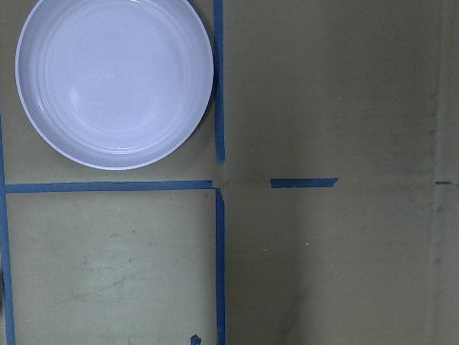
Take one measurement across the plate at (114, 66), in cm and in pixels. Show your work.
Real span ≈ 20.0 cm
Edge pixels: (15, 68), (212, 68)
Span in pixels = 212 - 15 = 197 px
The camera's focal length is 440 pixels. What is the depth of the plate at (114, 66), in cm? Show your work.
Distance = focal length · real span / span in pixels = 440 · 20.0 / 197 = 44.7 cm
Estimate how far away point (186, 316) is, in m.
0.50
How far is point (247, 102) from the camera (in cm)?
47.2
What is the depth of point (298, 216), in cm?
48.8
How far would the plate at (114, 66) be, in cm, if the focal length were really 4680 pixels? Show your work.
Distance = focal length · real span / span in pixels = 4680 · 20.0 / 197 = 475.1 cm
